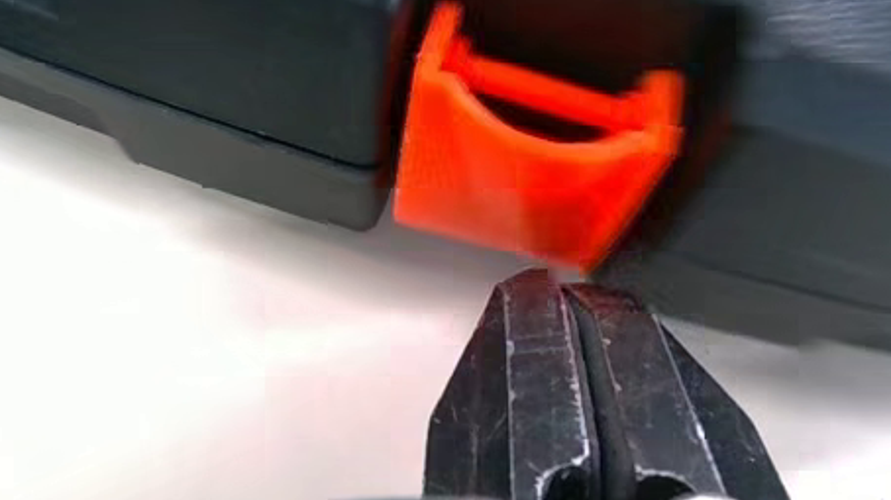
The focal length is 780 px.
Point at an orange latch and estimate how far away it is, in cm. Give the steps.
Location: (487, 183)
Opposite edges: (408, 107), (654, 184)
Size in pixels = sqrt((654 - 408)^2 + (184 - 107)^2) = 258 px
True size: about 2.8 cm
Distance = focal length * true size / size in pixels = 780 * 2.8 / 258 = 8.5 cm
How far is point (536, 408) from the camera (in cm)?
6.7
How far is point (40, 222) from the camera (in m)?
0.115
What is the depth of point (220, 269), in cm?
11.9
